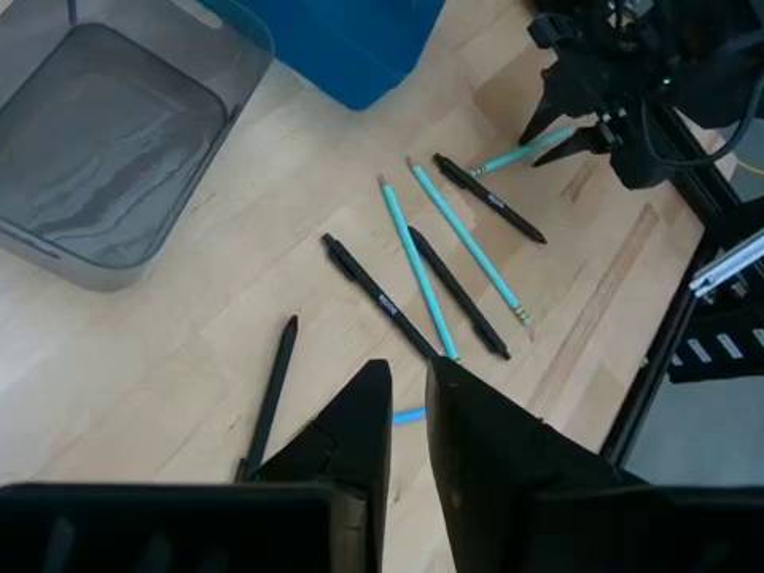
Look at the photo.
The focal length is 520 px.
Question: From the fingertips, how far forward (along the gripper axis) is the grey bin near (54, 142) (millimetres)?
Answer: 251 millimetres

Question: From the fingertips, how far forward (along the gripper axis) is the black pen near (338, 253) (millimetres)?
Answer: 291 millimetres

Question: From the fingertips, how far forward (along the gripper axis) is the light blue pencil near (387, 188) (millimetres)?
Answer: 349 millimetres

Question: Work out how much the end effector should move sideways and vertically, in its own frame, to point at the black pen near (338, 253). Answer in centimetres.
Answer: left: 1.9 centimetres, down: 5.4 centimetres

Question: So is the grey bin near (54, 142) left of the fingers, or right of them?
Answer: left

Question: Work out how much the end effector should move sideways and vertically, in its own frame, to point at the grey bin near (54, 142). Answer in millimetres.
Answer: left: 204 millimetres, up: 33 millimetres

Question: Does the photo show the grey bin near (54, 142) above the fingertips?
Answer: yes

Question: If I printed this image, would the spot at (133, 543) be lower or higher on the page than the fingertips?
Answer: lower

